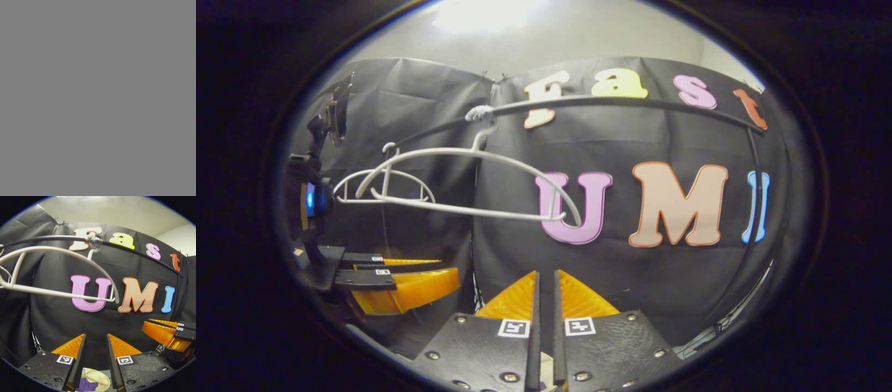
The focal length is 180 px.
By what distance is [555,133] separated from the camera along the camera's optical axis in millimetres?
674

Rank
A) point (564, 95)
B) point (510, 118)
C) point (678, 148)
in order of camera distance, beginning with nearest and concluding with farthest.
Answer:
point (678, 148), point (564, 95), point (510, 118)

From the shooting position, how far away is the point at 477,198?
85.1cm

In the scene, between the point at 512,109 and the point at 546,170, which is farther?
the point at 546,170

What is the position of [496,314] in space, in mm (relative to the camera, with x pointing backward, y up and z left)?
(-71, -69, 26)

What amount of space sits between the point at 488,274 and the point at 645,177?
87.6cm

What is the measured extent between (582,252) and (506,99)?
0.98m

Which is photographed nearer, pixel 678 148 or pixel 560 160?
pixel 678 148

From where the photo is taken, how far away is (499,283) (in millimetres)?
766

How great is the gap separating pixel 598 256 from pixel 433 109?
1.00 metres

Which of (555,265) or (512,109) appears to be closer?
(512,109)

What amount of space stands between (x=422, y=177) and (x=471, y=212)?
553 millimetres

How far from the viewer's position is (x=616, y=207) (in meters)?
0.56

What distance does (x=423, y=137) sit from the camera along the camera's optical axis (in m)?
0.30

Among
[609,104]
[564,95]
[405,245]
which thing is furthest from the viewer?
[564,95]

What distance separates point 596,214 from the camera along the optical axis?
23.29 inches

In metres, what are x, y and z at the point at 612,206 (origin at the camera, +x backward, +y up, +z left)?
(-0.563, -0.021, -0.231)

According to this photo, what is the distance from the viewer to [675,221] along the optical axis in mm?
441

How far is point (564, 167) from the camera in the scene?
0.66 m

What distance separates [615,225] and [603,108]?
1.665ft

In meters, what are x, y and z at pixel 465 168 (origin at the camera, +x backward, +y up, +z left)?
(-0.784, 0.181, 0.396)

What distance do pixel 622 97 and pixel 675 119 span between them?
1.568 feet

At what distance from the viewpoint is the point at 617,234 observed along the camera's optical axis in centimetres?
55.3
